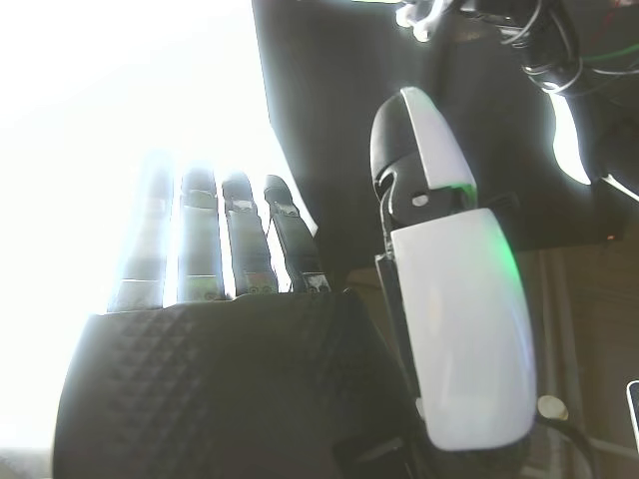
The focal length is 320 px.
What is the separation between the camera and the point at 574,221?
0.964 metres

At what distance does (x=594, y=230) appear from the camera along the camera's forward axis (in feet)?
3.199

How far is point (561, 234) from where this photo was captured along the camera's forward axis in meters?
0.998

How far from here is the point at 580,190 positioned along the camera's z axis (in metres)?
0.892

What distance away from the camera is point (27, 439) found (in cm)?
31.9
